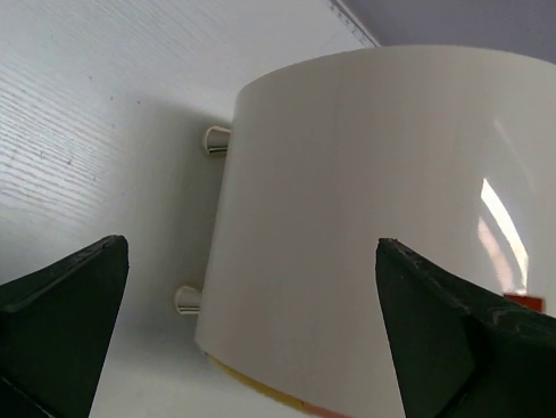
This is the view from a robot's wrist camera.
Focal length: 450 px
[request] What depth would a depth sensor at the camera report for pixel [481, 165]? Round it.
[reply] 0.20m.
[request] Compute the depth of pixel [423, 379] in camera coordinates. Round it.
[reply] 0.11m.
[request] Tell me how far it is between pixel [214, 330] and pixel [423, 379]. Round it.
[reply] 0.15m.
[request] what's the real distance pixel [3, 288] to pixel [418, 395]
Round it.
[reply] 0.10m.
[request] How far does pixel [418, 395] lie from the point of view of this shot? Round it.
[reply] 0.11m.
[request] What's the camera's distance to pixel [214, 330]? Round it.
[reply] 0.24m.
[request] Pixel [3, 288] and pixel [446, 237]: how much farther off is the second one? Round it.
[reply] 0.09m.
